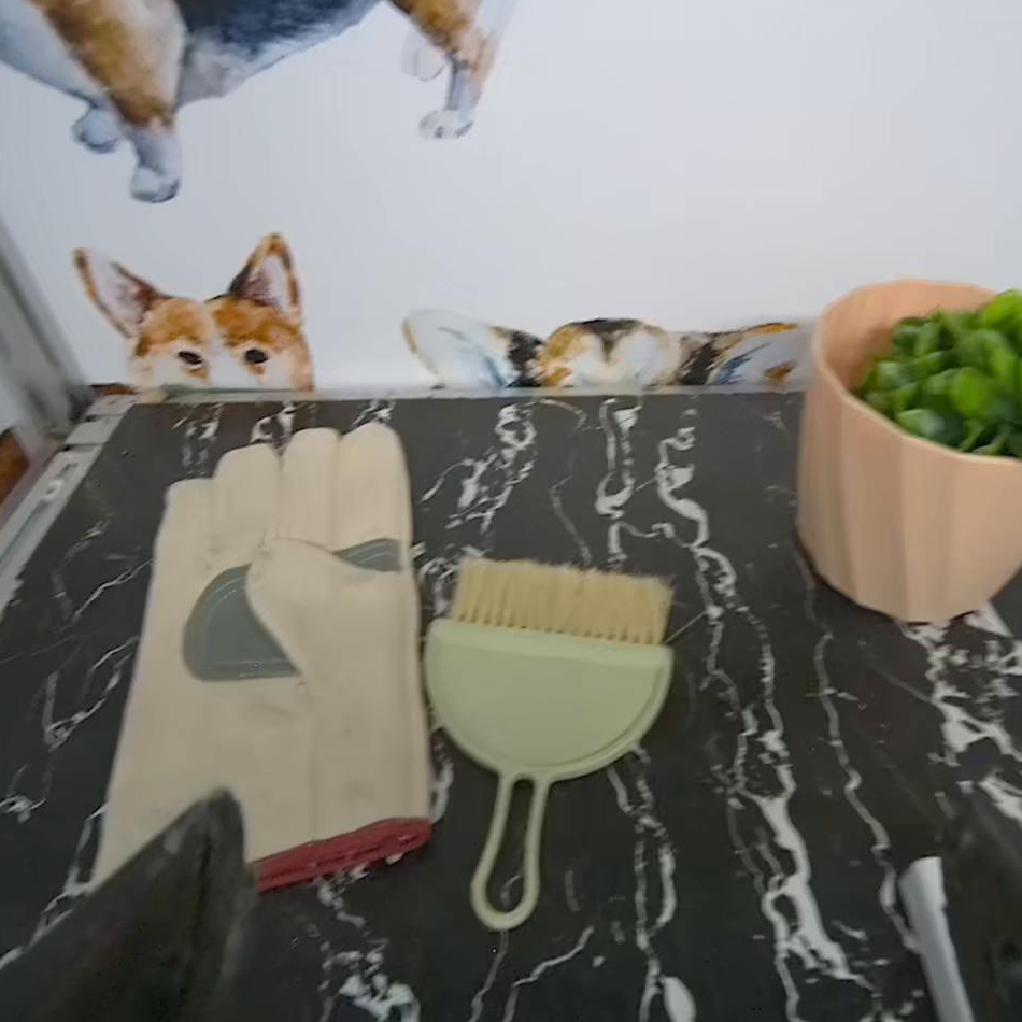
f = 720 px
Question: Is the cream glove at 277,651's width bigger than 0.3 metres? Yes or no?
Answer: no

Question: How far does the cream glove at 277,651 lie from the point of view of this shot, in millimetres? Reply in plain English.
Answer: The cream glove at 277,651 lies at roughly 347 millimetres from the camera.

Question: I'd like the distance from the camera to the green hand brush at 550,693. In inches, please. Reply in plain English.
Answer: Relative to the camera, the green hand brush at 550,693 sits at a depth of 13.3 inches.

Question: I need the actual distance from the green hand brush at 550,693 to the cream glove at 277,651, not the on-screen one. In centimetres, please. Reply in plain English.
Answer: distance from the green hand brush at 550,693 to the cream glove at 277,651 is roughly 13.3 centimetres

